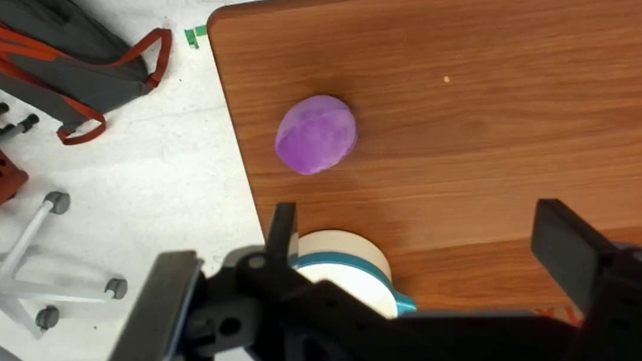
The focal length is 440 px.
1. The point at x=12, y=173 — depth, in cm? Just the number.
126.4
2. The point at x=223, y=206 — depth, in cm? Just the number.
129.5
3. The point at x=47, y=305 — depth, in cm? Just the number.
153.7
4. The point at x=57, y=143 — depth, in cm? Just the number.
122.9
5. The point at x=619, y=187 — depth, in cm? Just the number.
39.4
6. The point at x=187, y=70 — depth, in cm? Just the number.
108.9
